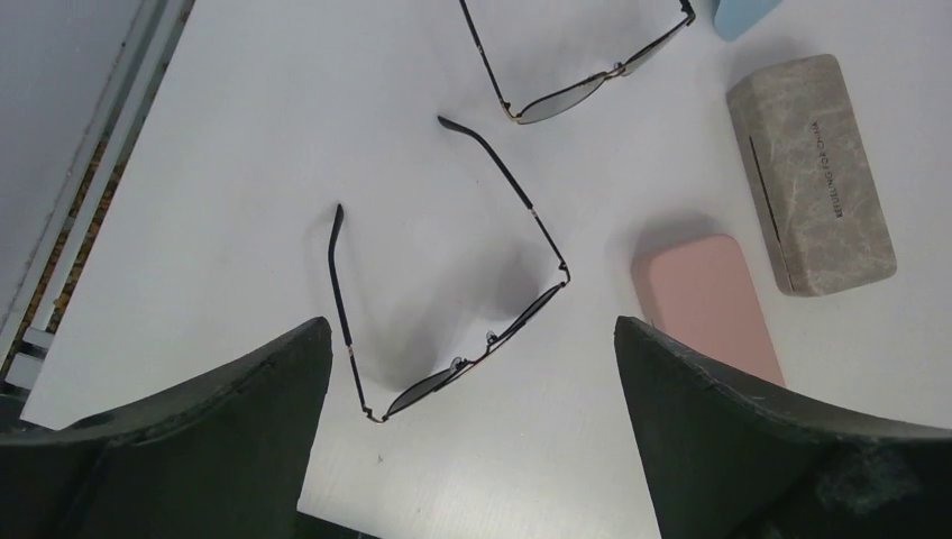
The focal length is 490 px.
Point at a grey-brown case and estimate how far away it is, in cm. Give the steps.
Pixel: (812, 173)
Opposite edges: (777, 64), (842, 290)
Size in the image = sqrt((842 - 777)^2 + (290 - 64)^2) = 235 px
Real size ≈ 15.7 cm
Depth = focal length * real size / size in the image = 490 * 15.7 / 235 = 32.7 cm
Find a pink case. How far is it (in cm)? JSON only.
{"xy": [702, 298], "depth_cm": 31.6}
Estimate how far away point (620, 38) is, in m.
0.353
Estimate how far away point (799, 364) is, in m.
0.348
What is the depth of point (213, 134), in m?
0.330
